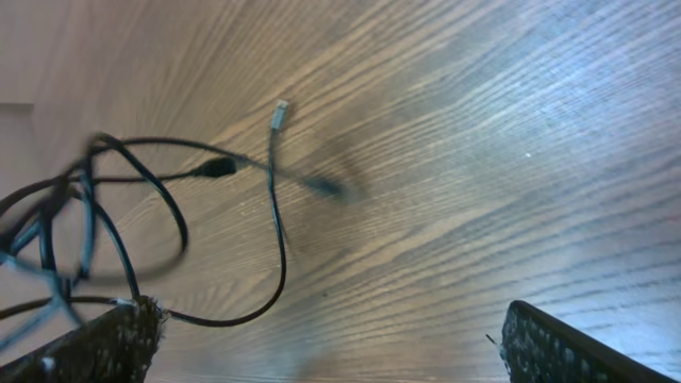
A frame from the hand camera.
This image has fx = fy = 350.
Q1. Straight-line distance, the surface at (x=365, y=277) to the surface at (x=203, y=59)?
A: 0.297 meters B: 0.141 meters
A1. A: 0.297 meters

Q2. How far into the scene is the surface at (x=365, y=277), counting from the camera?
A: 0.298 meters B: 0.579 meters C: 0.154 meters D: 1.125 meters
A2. A: 0.298 meters

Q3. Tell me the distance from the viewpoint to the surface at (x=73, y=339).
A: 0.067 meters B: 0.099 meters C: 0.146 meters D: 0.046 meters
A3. A: 0.067 meters

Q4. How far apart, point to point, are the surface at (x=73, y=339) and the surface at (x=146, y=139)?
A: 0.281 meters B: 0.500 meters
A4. B: 0.500 meters

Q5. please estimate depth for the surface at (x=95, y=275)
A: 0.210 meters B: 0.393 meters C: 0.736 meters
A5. C: 0.736 meters

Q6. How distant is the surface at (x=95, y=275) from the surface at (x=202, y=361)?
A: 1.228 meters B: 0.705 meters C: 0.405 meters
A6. C: 0.405 meters

